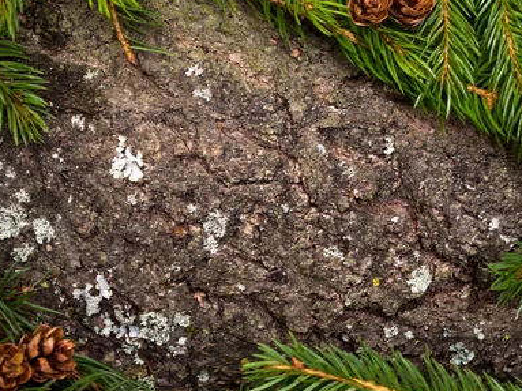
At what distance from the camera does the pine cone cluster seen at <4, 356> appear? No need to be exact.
18 in.

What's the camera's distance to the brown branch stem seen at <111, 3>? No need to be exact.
20 in.

